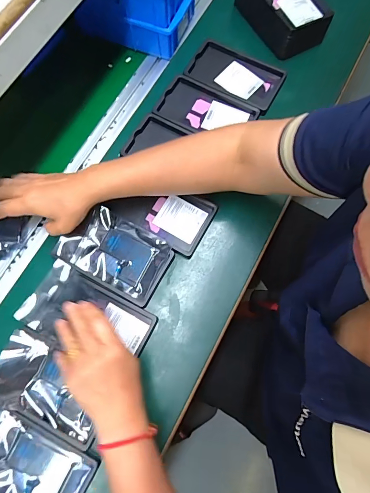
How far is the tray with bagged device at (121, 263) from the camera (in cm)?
46.8
